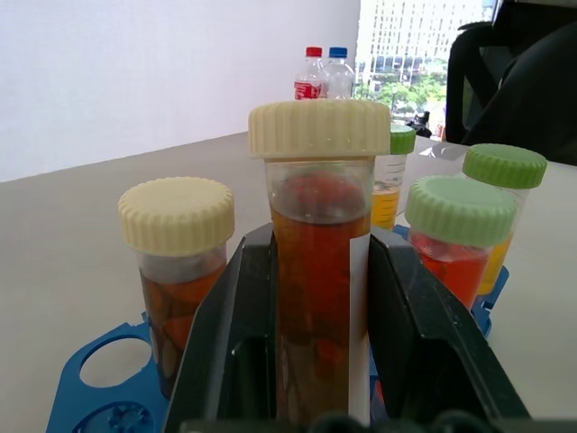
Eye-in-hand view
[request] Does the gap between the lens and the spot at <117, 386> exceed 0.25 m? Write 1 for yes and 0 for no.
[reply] 0
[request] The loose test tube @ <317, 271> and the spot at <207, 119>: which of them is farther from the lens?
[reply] the spot at <207, 119>
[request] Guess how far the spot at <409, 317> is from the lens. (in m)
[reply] 0.061 m
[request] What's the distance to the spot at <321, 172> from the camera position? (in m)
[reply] 0.076 m
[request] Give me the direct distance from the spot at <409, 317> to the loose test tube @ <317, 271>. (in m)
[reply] 0.024 m
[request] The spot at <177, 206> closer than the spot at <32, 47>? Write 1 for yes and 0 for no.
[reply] 1
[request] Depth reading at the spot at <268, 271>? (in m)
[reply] 0.073 m
